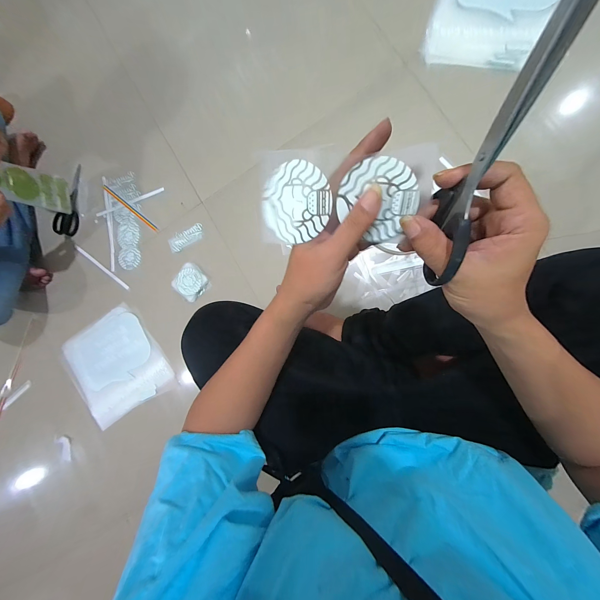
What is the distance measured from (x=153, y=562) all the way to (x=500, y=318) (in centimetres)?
34.9

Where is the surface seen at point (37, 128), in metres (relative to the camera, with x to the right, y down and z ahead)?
(-0.797, -0.522, 0.773)

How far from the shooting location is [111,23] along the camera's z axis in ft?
2.637

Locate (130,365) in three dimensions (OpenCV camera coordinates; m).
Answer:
(-0.462, 0.179, 0.693)

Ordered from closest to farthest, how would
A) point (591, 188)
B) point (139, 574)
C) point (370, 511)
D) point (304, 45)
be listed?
point (139, 574) < point (370, 511) < point (591, 188) < point (304, 45)

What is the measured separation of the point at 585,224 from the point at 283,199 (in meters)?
0.687

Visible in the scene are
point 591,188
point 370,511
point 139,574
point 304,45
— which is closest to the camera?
point 139,574

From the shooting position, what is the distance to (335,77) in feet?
2.100

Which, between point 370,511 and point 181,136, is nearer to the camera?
point 370,511

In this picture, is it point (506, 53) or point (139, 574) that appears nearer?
point (139, 574)

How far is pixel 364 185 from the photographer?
0.218 m

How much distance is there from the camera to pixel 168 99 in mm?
729

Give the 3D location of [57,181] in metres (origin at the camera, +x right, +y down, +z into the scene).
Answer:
(-0.639, -0.313, 0.671)

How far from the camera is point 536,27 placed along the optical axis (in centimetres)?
54.5

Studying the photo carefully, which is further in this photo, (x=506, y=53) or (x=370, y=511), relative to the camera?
(x=506, y=53)

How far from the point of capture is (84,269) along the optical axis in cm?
74.8

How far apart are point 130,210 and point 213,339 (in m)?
0.544

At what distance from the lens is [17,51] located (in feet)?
2.701

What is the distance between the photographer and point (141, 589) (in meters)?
0.182

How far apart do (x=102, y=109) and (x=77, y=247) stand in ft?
1.341

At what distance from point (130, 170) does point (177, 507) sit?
2.682 ft

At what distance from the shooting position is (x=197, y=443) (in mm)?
315
